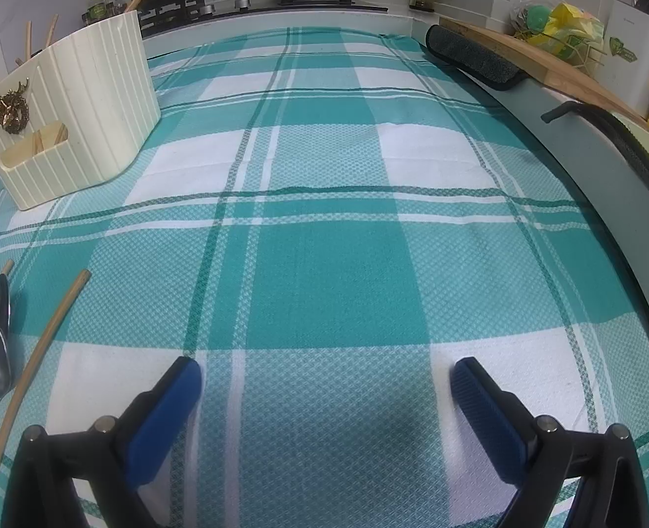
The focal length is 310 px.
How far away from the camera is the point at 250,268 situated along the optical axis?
0.14 m

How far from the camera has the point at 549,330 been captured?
0.367ft

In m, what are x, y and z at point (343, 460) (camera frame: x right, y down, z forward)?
(0.006, 0.065, 0.086)

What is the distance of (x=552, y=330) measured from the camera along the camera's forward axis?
112 millimetres

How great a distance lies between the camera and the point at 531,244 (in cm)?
14.4

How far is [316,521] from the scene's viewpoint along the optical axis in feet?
0.24

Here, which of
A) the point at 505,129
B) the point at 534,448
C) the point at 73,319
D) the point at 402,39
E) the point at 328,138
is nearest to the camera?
the point at 534,448

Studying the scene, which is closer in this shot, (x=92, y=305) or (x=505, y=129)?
(x=92, y=305)

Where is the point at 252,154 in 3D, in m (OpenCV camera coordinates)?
(-0.048, -0.074, 0.193)

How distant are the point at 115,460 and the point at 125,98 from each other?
24.0 centimetres

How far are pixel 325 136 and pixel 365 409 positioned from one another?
0.586 ft

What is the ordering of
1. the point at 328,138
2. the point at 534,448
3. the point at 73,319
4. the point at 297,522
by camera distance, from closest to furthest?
the point at 534,448 < the point at 297,522 < the point at 73,319 < the point at 328,138

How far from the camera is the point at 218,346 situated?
0.11m

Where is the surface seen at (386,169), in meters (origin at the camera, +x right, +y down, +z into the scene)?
(0.038, -0.058, 0.180)

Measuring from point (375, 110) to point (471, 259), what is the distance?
163 mm

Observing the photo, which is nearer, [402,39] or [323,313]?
[323,313]

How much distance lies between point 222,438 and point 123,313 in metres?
0.08

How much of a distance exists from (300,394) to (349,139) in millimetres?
170

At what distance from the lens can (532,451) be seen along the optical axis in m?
0.05

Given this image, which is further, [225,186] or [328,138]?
[328,138]

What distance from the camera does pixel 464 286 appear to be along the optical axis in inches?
5.04

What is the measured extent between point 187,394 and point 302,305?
58 millimetres

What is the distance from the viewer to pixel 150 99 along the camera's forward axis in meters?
0.22
